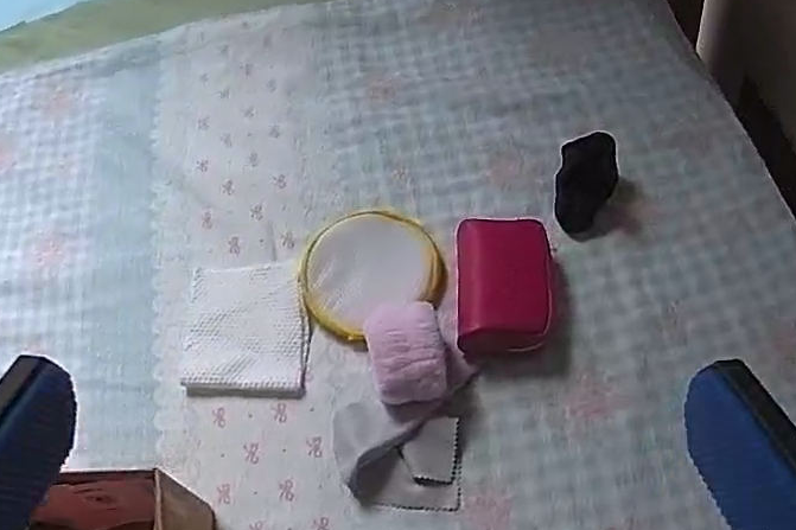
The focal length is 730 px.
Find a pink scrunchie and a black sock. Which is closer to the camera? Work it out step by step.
Pink scrunchie: at (407, 353), depth ≈ 47.9 cm
Black sock: at (585, 180), depth ≈ 55.6 cm
Compare the depths: 47.9 < 55.6
Closer to the camera: pink scrunchie
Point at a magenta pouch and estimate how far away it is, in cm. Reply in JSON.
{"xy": [501, 287], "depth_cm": 50.9}
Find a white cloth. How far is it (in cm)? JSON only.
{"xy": [243, 326], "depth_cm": 56.6}
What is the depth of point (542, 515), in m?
0.437
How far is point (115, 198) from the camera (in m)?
0.673
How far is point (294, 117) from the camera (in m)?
0.694
